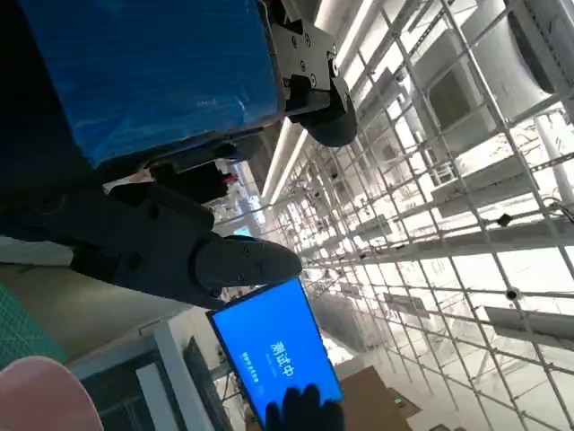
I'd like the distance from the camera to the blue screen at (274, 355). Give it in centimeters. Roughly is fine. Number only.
114
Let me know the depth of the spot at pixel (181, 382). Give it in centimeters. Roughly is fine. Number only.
95
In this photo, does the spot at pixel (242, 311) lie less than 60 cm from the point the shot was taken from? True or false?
False
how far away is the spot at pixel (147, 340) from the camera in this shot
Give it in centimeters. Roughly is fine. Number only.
102
